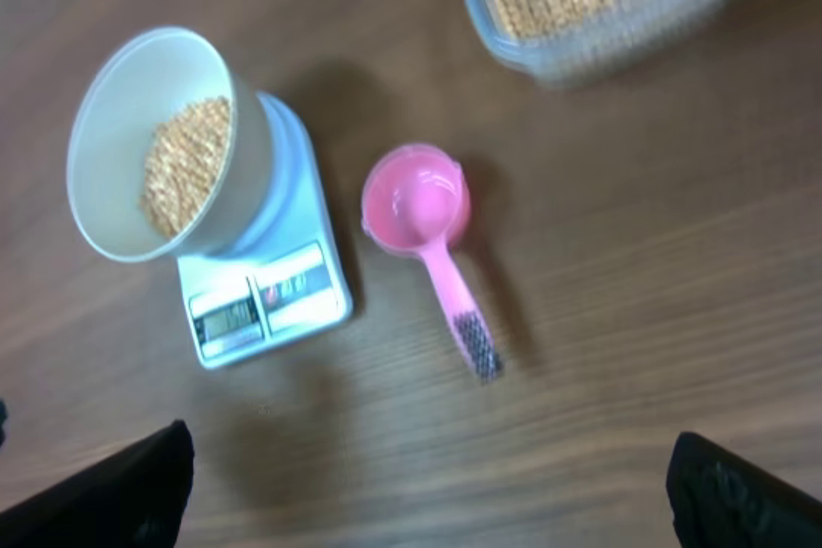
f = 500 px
| end effector advance needed to reach the scale near [265, 289] | 27.8 cm. |
| sideways and up-down end effector shift to the white bowl near [165, 73] | Left: 21.2 cm / up: 5.4 cm. |
| camera-to-white bowl near [165, 73] distance | 38.5 cm. |
| forward TCP travel left to the pink scoop near [414, 192] | 27.8 cm. |
| left/right shift for the scale near [265, 289] | Left: 13.4 cm. |
